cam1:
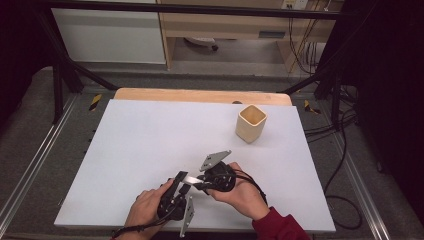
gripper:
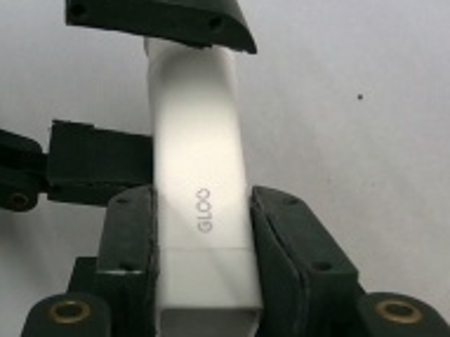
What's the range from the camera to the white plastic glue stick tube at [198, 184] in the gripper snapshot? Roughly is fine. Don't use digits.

Nine centimetres

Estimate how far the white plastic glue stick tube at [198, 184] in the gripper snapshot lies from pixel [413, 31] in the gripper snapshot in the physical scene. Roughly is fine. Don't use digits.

Seventeen centimetres

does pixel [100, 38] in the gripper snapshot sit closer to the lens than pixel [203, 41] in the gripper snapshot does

No

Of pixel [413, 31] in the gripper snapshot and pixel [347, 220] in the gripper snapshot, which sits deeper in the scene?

Pixel [413, 31] in the gripper snapshot

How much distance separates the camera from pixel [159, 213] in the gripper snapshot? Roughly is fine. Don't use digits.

Eight centimetres

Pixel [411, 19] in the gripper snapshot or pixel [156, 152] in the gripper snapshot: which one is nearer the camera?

Pixel [156, 152] in the gripper snapshot

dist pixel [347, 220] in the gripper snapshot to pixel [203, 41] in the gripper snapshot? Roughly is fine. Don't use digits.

Eleven centimetres

